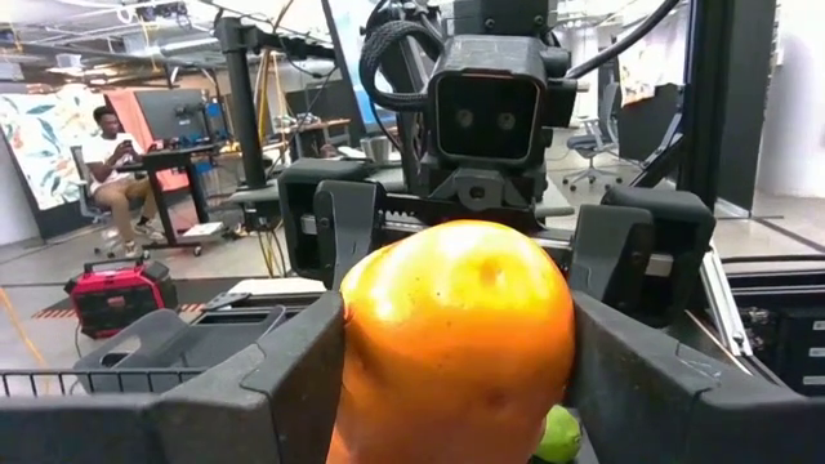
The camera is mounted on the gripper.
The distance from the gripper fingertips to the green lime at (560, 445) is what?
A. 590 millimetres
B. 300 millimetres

B

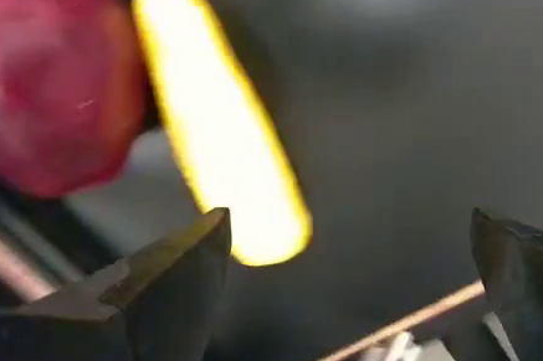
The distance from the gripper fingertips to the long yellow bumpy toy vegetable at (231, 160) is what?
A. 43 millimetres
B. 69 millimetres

B

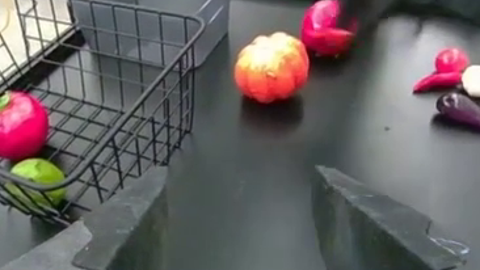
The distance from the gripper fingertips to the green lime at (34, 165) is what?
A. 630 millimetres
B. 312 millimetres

B

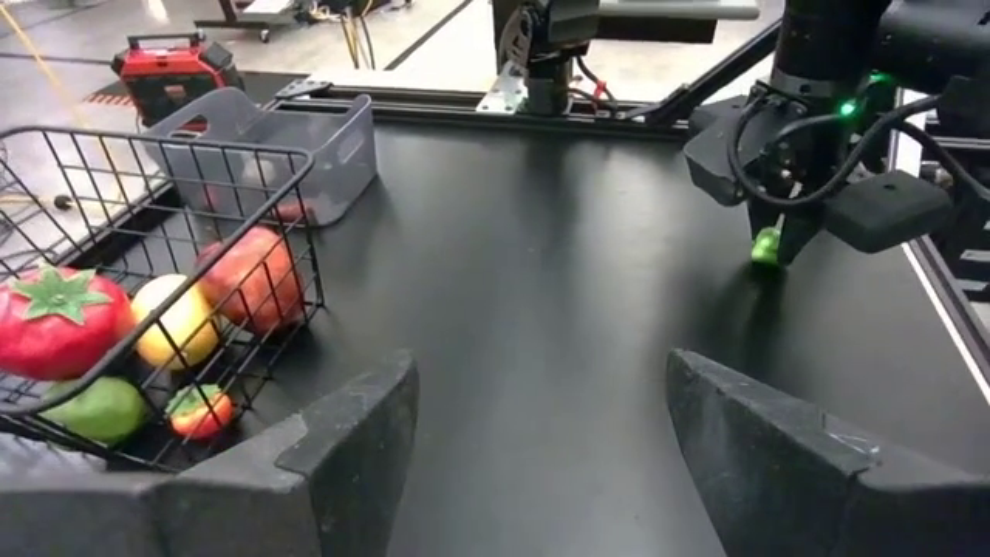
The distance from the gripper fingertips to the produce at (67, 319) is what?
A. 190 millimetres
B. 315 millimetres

B

